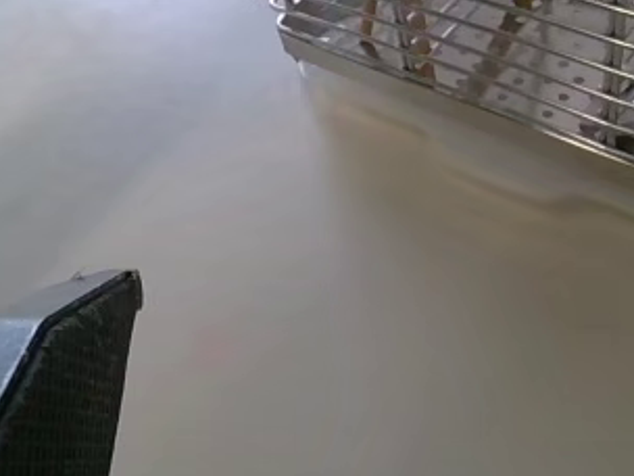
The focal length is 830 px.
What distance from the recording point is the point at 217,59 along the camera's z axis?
0.362m

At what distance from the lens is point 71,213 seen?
1.050ft

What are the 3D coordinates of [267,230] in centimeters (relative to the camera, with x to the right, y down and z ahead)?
(-1.7, -0.3, 29.1)

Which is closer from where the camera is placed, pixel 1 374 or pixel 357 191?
pixel 1 374

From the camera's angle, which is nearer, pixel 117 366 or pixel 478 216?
pixel 117 366

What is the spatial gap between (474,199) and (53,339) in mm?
217

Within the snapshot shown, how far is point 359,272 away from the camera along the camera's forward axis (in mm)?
269

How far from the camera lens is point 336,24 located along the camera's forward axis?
1.097 feet

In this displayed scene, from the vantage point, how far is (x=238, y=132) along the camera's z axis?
32.8 cm

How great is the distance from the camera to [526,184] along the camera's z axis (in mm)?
276

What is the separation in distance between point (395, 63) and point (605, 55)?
3.02 inches

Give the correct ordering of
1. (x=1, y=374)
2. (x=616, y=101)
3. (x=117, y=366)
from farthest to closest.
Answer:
(x=616, y=101), (x=117, y=366), (x=1, y=374)

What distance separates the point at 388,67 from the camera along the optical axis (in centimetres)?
31.4

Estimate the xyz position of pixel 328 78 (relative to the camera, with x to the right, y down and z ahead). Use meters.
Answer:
(0.005, -0.065, 0.336)

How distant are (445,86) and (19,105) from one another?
19.8 cm

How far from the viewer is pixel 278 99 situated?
1.103ft

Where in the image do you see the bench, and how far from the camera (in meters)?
(19,101), 0.375 meters

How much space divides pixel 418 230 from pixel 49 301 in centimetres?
19.7
